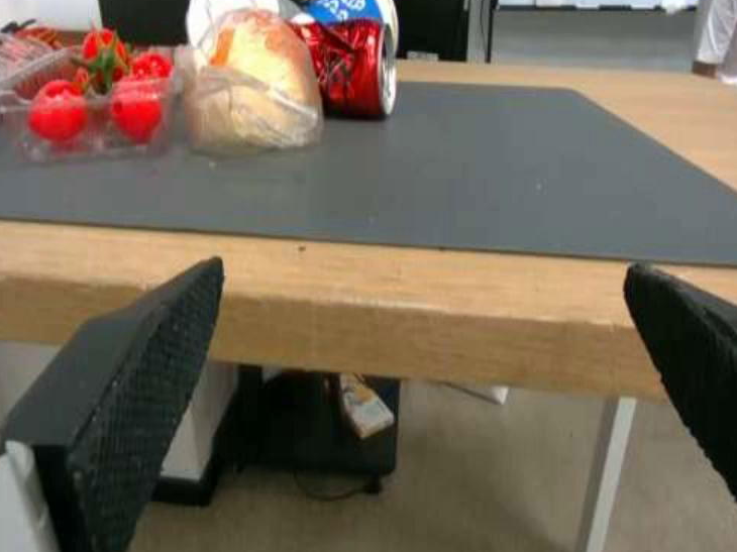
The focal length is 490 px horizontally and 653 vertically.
<question>The surface at (58, 225) and the surface at (359, 120): distance? (in centimeters)</question>
<answer>Around 20.7 centimeters, point to point.</answer>
<question>The surface at (365, 162) and the surface at (380, 453): distance? (in centimeters)</question>
<answer>Around 89.8 centimeters, point to point.</answer>
<question>The surface at (511, 518) and the surface at (628, 31): distance? (in centimeters)</question>
<answer>Around 225.4 centimeters, point to point.</answer>
<question>Which sits closer to the camera, the surface at (359, 120) or the surface at (365, 162), in this frame?</question>
<answer>The surface at (365, 162), it seems.</answer>
<question>what depth is the surface at (628, 31) at
(in centimeters)</question>
<answer>I'd say 251.6 centimeters.</answer>
<question>From the camera, how far is the surface at (380, 453)? (in centimeters)</question>
<answer>109.6 centimeters or so.</answer>
